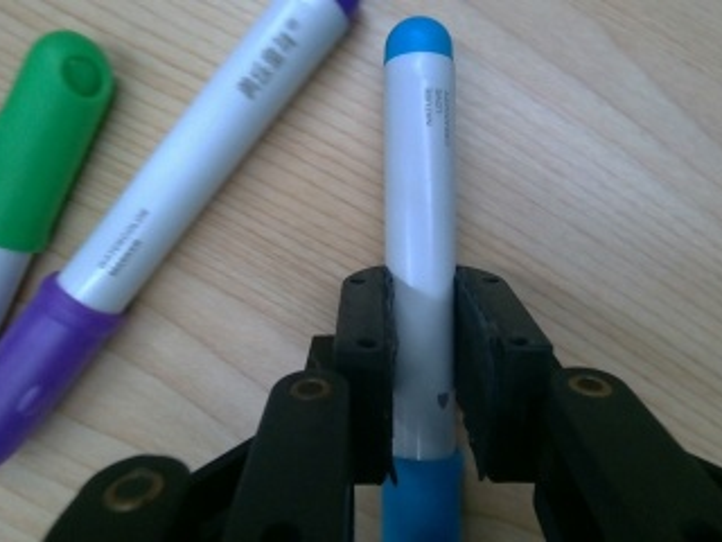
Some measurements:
Q1. Could you check if the green marker located at (23,147) is closer to the camera than 0.05 m?
A1. no

Q2. Could you check if the blue marker located at (416,159) is closer to the camera than 0.19 m?
A2. yes

Q3. Could you check if point (605,335) is closer to the camera than 0.08 m?
A3. no

